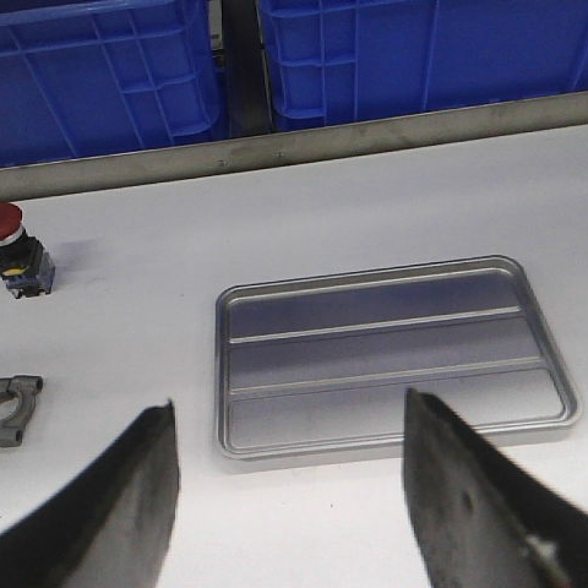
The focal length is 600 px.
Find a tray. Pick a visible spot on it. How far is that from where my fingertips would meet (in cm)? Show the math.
Where the fingertips would meet: at (289, 444), depth ≈ 11.7 cm
Tray: at (321, 355), depth ≈ 43.3 cm
Ahead = object depth − fingertip depth = 43.3 − 11.7 = 31.6 cm
Right of the fingertips ≈ 2.5 cm
Down from the fingertips ≈ 2.2 cm
Distance = √(ahead² + right² + down²) = √(31.6² + 2.5² + 2.2²) = 31.8 cm
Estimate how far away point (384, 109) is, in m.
0.562
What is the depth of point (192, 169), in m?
0.585
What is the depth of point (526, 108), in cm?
55.8
